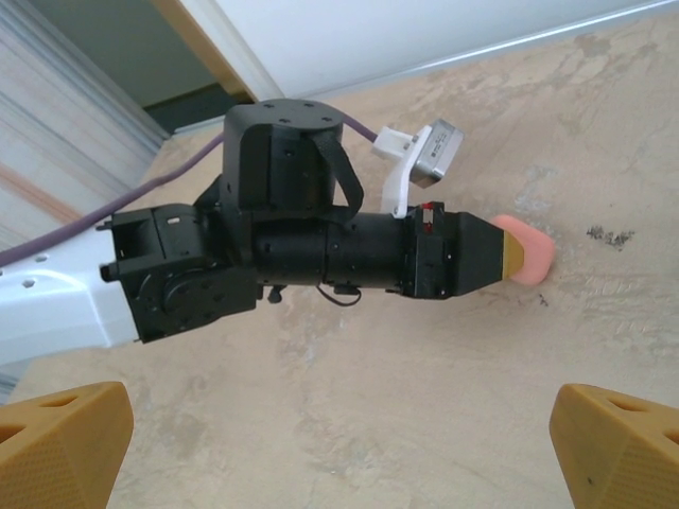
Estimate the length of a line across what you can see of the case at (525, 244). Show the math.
Real span ≈ 5.2 cm
Endpoints: (520, 221), (535, 285)
Apparent span = √((535 - 520)² + (285 - 221)²) = 66 px
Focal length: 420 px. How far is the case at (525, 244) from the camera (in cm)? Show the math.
Depth = focal length · real span / apparent span = 420 · 5.2 / 66 = 33.1 cm
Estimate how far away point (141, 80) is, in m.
3.184
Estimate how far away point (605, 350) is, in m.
0.293
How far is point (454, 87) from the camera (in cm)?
52.0
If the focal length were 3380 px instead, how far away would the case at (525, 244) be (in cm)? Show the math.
Depth = focal length · real span / apparent span = 3380 · 5.2 / 66 = 266.3 cm
